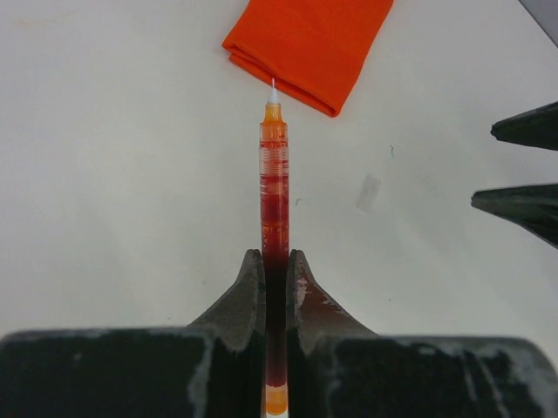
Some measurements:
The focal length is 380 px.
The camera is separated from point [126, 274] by 33.5 centimetres.
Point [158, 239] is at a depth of 35.1 centimetres.
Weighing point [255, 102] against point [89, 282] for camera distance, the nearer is point [89, 282].
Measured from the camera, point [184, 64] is 41.6 centimetres away.
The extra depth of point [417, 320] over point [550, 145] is 15.1 centimetres.
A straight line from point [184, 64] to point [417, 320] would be 36.9 centimetres long.
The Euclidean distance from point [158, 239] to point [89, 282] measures 6.8 centimetres.
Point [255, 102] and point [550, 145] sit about 28.4 centimetres from each other.
